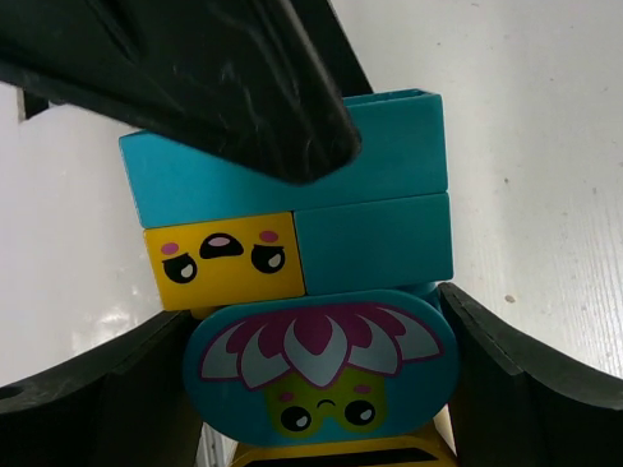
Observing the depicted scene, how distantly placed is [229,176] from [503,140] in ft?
0.777

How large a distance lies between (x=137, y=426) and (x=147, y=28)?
0.222 ft

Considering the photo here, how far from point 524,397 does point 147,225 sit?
0.079 meters

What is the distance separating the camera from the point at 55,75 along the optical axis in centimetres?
7.8

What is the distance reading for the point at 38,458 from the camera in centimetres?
6.4

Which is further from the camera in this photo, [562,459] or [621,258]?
[621,258]

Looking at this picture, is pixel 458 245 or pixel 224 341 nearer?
pixel 224 341

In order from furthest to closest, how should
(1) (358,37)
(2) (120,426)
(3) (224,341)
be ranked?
(1) (358,37)
(3) (224,341)
(2) (120,426)

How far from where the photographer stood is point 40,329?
1.406ft

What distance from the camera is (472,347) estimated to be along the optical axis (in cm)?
10.3

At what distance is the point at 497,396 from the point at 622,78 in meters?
0.260

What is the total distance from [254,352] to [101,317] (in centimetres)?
33.4

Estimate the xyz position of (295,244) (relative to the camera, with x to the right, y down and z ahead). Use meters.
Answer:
(-0.003, 0.002, 0.106)

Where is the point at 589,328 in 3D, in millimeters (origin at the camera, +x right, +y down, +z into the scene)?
(158, 54, 276)

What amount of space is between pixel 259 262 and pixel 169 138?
3.7cm

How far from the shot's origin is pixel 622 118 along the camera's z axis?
0.271 metres

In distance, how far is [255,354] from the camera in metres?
0.109

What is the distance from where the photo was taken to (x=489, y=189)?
11.72 inches

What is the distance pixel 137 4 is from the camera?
0.240 ft

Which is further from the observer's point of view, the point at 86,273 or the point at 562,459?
the point at 86,273

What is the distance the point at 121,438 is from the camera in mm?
86

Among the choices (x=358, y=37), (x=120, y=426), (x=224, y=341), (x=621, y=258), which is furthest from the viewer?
(x=358, y=37)

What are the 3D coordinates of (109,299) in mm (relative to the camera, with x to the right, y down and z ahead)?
(-157, 51, 402)
